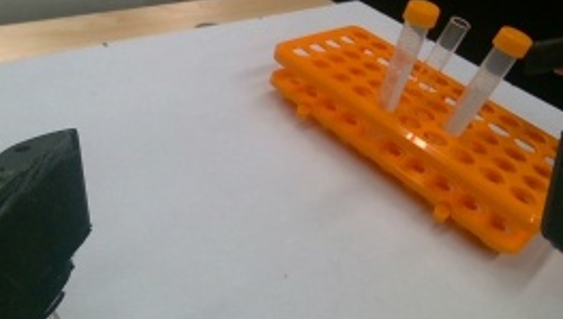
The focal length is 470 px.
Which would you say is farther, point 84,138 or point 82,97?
point 82,97

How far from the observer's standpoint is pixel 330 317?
0.859 ft

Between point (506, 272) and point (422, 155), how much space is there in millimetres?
96

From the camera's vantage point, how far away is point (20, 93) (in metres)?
0.346

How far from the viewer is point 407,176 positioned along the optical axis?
345 mm

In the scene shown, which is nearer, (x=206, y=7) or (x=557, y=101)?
(x=206, y=7)

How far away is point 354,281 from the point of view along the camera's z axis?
11.24 inches

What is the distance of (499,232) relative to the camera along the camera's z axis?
0.316 metres

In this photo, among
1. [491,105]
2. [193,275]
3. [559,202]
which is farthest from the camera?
[491,105]

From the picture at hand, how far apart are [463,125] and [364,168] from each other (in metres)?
0.081

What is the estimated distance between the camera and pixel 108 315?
23.1cm

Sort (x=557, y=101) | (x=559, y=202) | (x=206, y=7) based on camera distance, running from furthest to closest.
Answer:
(x=557, y=101)
(x=206, y=7)
(x=559, y=202)

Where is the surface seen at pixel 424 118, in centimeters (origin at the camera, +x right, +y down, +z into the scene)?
(11.1, -3.2, 36.3)

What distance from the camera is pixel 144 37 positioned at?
454 mm

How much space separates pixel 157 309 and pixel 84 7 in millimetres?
1981

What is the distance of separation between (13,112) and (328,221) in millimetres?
238

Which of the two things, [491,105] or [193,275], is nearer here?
[193,275]

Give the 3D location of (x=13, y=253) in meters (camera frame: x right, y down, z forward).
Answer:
(-0.039, 0.014, 0.067)

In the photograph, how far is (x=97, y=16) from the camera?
1.673ft

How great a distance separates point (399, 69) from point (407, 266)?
134 millimetres

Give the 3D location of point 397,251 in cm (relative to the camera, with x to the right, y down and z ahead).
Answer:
(7.6, 6.0, 31.3)

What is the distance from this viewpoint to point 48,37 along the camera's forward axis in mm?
452

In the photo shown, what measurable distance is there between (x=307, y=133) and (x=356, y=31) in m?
0.138
